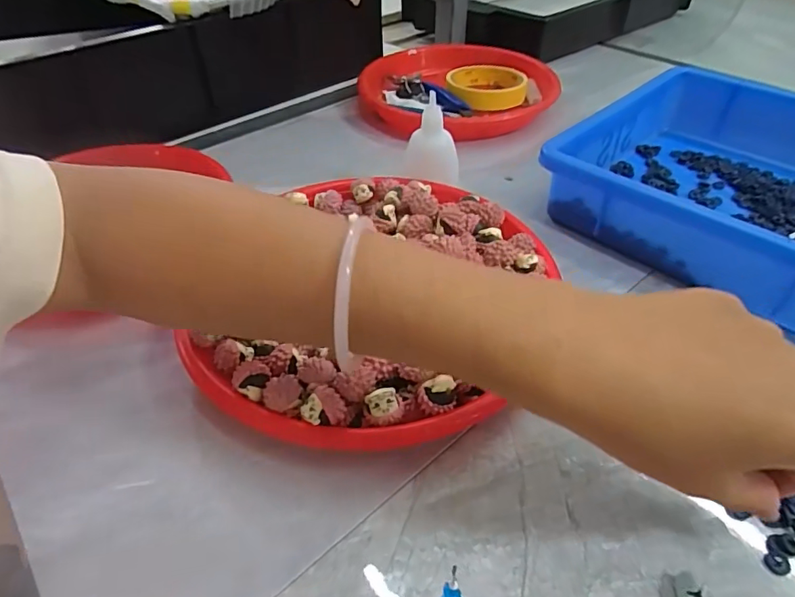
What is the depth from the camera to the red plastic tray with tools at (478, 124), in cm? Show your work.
Edges: (357, 92), (560, 92)
True size across the view ≈ 23.3 cm
Apparent size = 560 − 357 = 203 px
Focal length ≈ 500 px
Distance = focal length × true size / apparent size = 500 × 23.3 / 203 = 57.4 cm
